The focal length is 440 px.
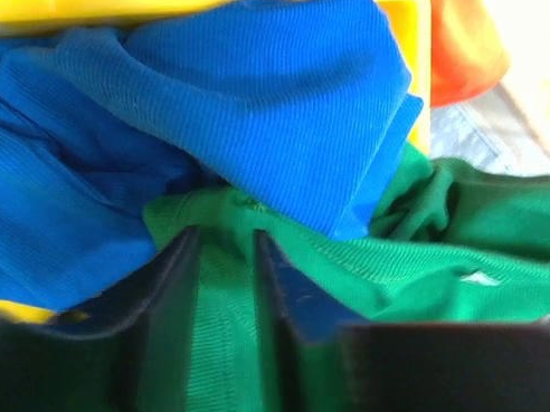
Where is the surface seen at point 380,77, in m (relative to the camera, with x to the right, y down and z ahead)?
(0.038, -0.046, 0.157)

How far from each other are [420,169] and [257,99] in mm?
127

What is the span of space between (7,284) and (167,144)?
0.080 metres

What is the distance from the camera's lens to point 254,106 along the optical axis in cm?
13.0

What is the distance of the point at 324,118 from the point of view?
0.461ft

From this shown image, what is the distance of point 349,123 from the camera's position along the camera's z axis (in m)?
0.146

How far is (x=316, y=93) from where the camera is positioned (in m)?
0.141

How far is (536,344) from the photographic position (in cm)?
3.4

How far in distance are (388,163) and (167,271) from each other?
0.111 metres

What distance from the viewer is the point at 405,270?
17.3cm

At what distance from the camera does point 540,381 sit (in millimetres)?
33

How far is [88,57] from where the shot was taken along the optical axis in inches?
4.71

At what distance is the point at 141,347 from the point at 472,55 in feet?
0.915

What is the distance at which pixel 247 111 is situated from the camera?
128mm

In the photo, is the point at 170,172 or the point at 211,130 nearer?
the point at 211,130

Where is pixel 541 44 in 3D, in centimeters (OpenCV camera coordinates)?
(28.1, -17.1, 47.0)

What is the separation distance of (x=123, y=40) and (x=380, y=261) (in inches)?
4.75

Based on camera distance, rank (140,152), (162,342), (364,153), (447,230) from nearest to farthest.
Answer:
(162,342)
(364,153)
(140,152)
(447,230)

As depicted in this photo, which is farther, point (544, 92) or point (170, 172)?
point (544, 92)

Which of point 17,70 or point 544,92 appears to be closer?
point 17,70

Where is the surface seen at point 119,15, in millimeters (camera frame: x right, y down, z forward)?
(-46, -57, 124)

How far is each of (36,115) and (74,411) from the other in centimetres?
12.3

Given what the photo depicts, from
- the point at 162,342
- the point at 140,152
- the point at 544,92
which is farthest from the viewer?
the point at 544,92
